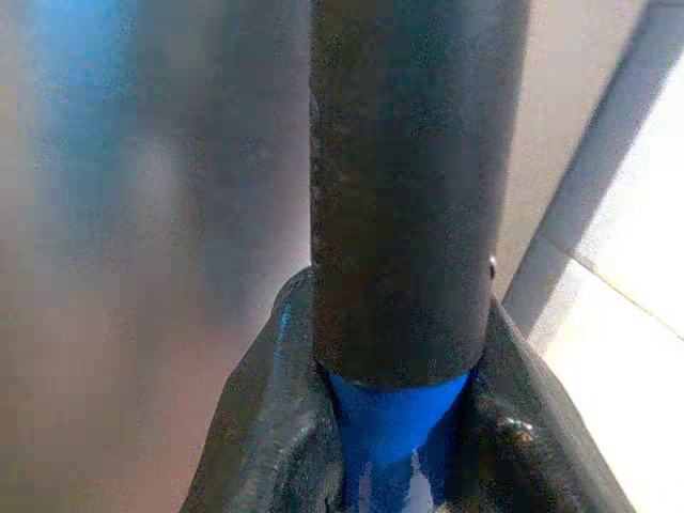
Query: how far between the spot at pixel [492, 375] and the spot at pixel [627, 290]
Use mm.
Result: 403 millimeters
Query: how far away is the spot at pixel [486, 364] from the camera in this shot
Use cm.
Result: 6.4 centimeters
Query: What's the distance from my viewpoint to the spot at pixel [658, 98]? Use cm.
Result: 37.7 centimeters
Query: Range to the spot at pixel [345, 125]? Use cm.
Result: 5.3 centimeters
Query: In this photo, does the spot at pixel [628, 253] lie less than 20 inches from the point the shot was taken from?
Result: Yes
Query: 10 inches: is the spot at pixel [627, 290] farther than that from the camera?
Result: Yes
